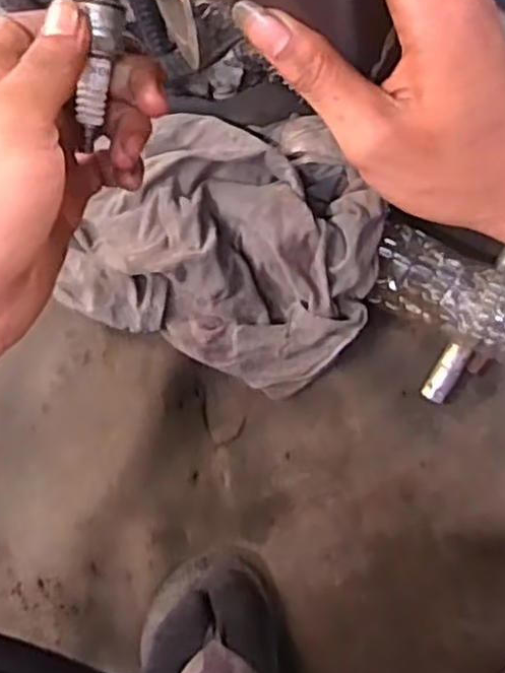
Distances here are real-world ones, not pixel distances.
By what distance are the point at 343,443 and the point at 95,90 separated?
43.4 cm

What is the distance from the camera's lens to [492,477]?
0.619 metres

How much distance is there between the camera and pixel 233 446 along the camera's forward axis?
664 mm

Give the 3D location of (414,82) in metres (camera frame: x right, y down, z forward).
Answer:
(0.056, -0.088, 0.235)

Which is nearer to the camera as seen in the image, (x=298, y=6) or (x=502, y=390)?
(x=298, y=6)

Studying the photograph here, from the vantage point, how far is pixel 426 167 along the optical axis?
243 mm

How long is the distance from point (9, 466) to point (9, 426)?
0.032m

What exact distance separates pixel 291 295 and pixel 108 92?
0.361 meters

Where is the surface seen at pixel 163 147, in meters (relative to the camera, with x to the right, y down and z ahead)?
(-0.079, -0.171, 0.642)

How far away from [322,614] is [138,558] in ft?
0.519

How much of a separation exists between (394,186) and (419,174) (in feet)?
0.033

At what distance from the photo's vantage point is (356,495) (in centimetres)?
64.0

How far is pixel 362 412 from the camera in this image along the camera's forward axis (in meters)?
0.637

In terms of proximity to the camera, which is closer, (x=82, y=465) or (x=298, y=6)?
(x=298, y=6)

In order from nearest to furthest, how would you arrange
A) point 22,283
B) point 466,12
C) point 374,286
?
point 466,12, point 22,283, point 374,286

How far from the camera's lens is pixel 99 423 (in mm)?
641

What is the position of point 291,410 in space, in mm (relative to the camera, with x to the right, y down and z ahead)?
(36, 61, 653)

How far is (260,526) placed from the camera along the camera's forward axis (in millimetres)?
658

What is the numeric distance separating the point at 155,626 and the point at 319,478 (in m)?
0.175

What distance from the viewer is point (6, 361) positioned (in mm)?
658

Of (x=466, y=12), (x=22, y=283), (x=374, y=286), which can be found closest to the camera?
(x=466, y=12)

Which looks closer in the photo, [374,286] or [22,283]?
[22,283]

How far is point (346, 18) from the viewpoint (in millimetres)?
252
